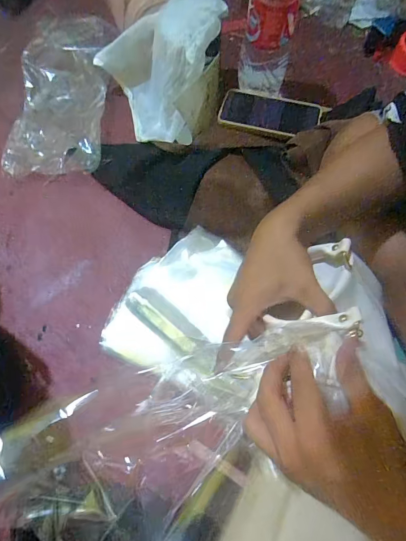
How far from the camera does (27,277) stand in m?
0.586

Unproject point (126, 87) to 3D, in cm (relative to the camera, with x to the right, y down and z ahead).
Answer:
(-15.2, -36.7, 71.8)

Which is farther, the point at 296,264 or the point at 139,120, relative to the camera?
the point at 139,120

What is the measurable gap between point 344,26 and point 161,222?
24.79 inches

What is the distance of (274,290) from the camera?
33.0cm

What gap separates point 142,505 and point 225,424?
0.092m

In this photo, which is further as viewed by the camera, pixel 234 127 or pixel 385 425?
pixel 234 127

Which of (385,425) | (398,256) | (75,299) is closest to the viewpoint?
(385,425)

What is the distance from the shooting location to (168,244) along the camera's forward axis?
610mm

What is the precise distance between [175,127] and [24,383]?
498mm

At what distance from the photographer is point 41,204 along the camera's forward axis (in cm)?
63.7

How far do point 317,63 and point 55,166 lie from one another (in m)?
0.622

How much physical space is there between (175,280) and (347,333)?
32.2 centimetres

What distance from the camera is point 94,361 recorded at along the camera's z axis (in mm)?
544

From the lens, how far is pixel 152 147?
647 millimetres

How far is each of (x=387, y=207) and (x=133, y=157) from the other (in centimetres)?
43.4

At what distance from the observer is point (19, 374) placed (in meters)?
0.523

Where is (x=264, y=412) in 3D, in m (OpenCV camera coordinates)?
(0.047, 0.108, 0.258)

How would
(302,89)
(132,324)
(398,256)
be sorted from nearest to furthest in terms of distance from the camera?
(398,256)
(132,324)
(302,89)

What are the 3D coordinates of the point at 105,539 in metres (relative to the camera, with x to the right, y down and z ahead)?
(-0.074, 0.205, 0.259)

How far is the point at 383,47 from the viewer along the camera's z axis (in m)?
0.765

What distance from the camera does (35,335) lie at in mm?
555

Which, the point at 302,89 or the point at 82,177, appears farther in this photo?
the point at 302,89
